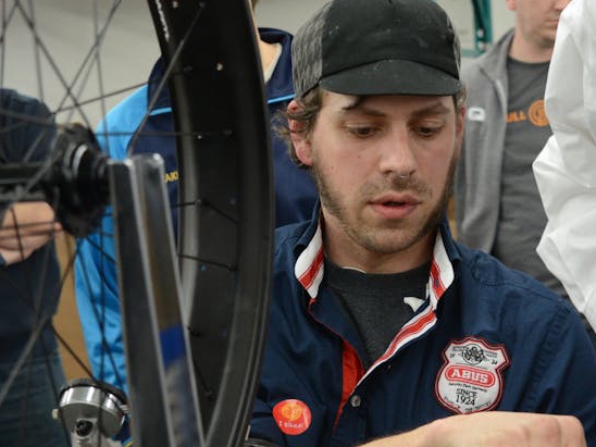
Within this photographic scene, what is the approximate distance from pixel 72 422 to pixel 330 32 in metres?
0.65

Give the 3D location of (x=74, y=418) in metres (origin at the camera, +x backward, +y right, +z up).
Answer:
(-0.95, -0.17, -0.15)

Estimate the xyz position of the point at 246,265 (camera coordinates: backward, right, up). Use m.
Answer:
(-1.04, -0.04, -0.04)

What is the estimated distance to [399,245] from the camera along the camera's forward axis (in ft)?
4.61

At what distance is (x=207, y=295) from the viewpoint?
1065mm

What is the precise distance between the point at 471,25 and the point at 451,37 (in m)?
3.30

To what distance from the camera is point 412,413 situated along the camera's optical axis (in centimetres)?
132

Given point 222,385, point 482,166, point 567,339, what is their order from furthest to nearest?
point 482,166 > point 567,339 > point 222,385

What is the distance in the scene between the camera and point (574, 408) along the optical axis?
4.26 ft

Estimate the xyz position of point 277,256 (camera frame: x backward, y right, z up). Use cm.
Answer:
(-147, -2, -4)

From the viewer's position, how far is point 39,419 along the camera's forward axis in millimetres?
2789

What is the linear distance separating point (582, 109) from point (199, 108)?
66cm

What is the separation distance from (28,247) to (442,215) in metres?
0.55

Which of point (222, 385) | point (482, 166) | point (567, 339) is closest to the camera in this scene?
point (222, 385)

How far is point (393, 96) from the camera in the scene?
4.59ft

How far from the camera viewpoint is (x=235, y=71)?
104 cm

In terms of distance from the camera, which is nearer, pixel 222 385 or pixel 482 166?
pixel 222 385

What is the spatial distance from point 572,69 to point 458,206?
4.90 ft

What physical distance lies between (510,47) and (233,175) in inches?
85.1

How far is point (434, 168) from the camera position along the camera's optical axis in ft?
4.67

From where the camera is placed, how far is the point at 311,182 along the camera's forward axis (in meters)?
2.02

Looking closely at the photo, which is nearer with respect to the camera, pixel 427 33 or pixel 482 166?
pixel 427 33
